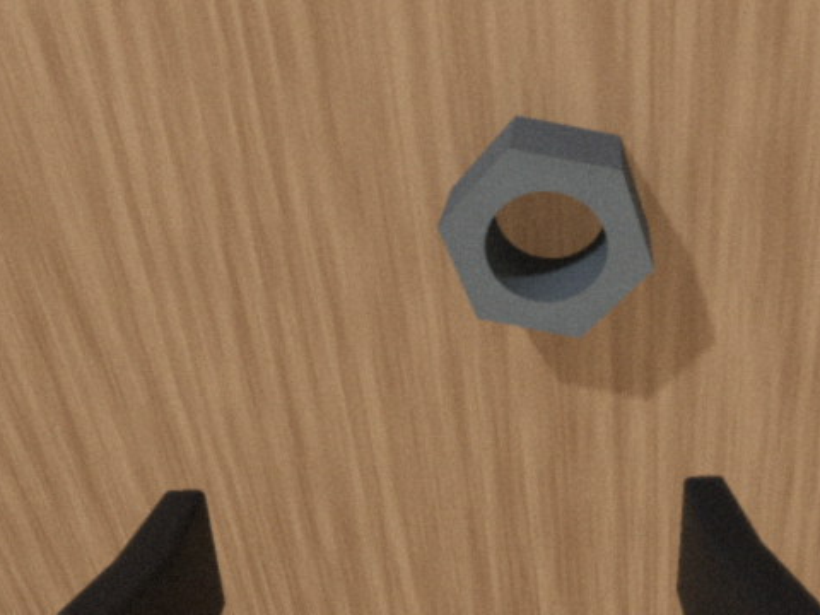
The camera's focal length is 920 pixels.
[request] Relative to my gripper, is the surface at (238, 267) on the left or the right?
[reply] left
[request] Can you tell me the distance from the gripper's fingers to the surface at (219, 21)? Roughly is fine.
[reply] 12 cm
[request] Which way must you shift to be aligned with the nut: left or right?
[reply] right
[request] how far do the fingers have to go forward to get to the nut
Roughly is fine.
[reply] 6 cm
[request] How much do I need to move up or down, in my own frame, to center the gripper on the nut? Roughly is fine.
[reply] 2 cm up
